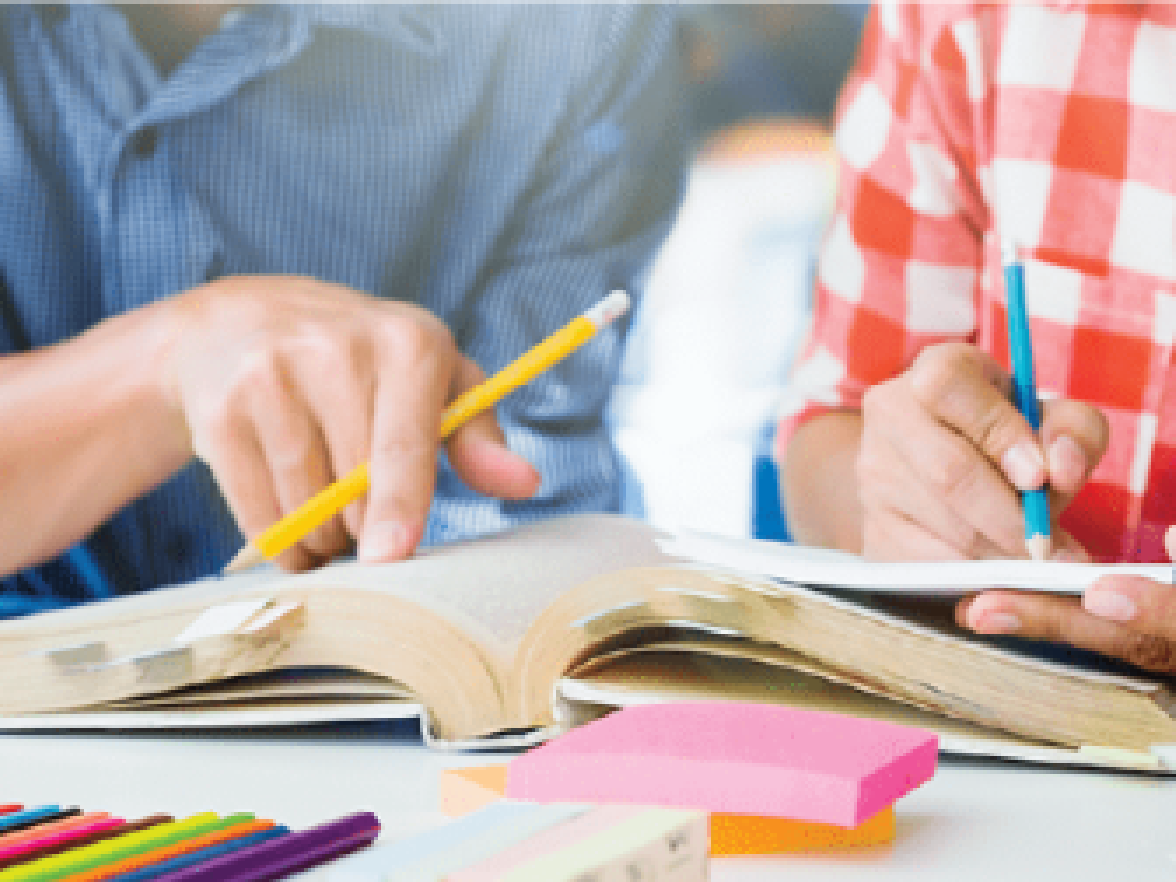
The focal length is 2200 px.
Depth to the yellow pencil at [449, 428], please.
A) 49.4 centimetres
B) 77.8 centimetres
B) 77.8 centimetres
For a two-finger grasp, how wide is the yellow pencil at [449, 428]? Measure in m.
0.008 metres.
